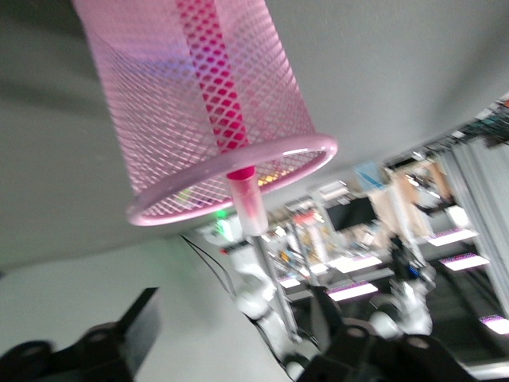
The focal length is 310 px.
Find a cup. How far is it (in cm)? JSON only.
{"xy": [158, 119], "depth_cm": 9.9}
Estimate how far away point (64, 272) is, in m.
0.789
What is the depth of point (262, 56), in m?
0.108
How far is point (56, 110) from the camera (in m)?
0.187
